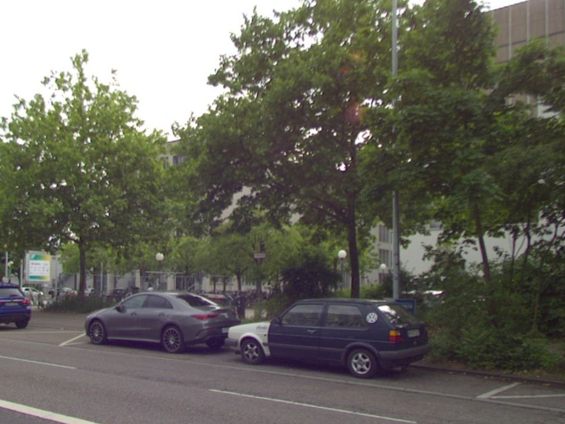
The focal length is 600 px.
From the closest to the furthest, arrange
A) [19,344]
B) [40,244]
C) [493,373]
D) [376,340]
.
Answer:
[376,340] < [493,373] < [19,344] < [40,244]

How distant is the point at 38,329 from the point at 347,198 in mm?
12348

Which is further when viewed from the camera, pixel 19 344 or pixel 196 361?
pixel 19 344

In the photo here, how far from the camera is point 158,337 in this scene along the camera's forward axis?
1403 centimetres

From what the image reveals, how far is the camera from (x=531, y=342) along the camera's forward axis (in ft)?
38.8

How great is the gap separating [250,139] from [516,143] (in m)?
7.94

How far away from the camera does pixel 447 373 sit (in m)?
12.0

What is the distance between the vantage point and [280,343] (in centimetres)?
1190

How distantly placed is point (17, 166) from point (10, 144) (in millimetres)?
1567

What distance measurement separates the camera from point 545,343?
11.6 metres

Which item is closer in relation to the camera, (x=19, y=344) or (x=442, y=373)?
(x=442, y=373)

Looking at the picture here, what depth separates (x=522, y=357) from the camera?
1153cm

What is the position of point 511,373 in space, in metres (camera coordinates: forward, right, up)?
(11.52, 4.03, -2.84)

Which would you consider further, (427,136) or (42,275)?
(42,275)

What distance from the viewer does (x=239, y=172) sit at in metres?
18.6

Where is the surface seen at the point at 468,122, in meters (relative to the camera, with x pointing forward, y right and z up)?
(12.92, 3.55, 1.67)

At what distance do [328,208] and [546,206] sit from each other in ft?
33.2

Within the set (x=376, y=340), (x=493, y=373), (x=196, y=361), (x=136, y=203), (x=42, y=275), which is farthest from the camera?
(x=42, y=275)

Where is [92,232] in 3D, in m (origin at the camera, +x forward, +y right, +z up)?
(26.04, -8.53, -0.84)

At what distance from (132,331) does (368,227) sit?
14298 mm

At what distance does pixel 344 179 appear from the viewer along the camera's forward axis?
18.4 m

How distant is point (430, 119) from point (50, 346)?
1133 cm

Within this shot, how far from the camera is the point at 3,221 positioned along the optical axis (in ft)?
76.6
